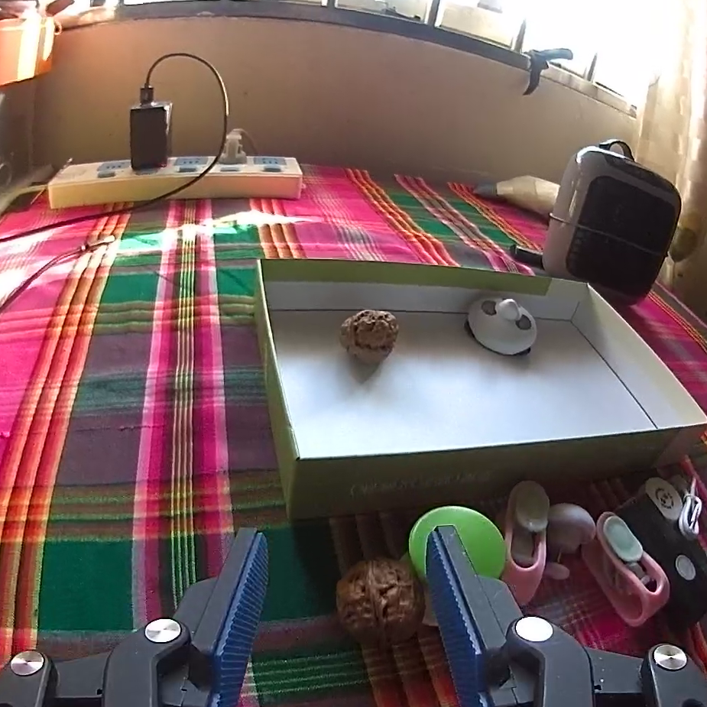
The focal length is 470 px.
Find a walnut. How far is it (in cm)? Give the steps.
Position in the image: (370, 335)
Edges: (339, 337), (397, 337)
Span in the image = 397 − 339 = 58 px
Real span ≈ 2.9 cm
Distance = focal length × real span / span in the image = 470 × 2.9 / 58 = 23.5 cm
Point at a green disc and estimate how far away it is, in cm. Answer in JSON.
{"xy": [485, 547], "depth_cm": 14.5}
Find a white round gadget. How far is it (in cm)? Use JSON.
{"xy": [500, 327], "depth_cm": 27.5}
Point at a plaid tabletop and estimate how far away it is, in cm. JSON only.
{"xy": [39, 481], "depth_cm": 16.8}
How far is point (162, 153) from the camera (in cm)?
37.9
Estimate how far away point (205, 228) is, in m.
0.350
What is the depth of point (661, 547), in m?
0.165
